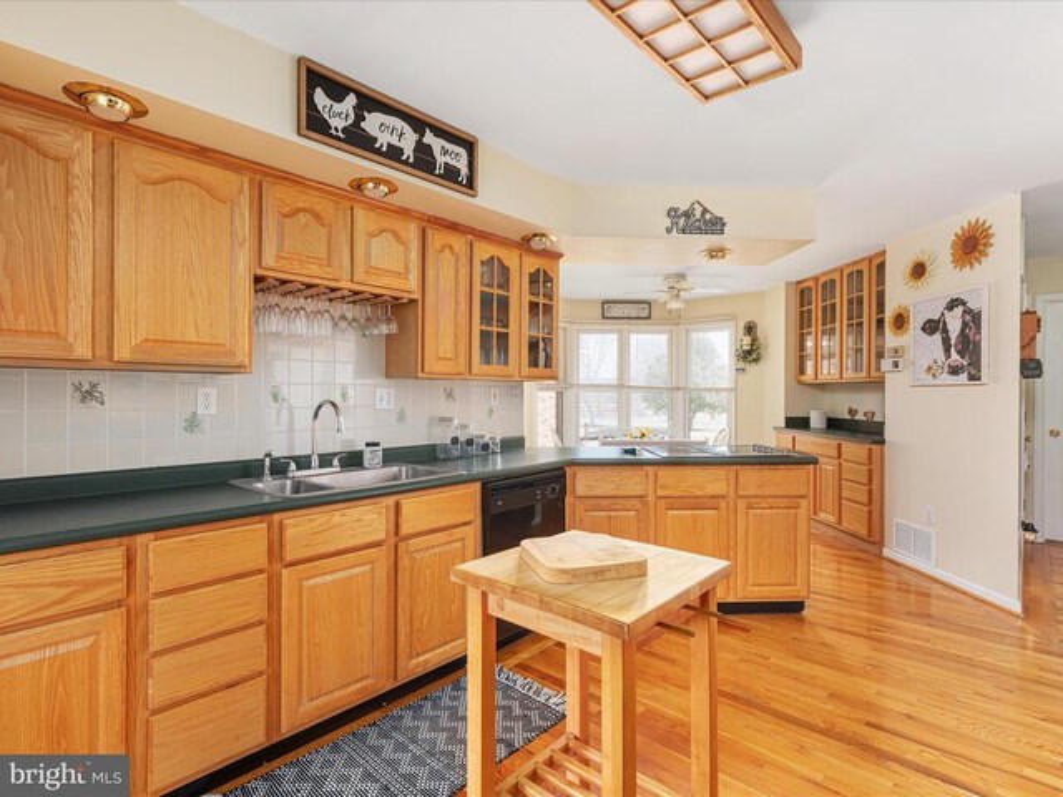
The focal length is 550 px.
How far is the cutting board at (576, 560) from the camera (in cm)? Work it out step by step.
Edges: (524, 561), (640, 552)
Actual size ~ 28.5 cm
Apparent size = sqrt((640 - 524)**2 + (561 - 552)**2) = 116 px
Depth = focal length * actual size / apparent size = 550 * 28.5 / 116 = 135.1 cm
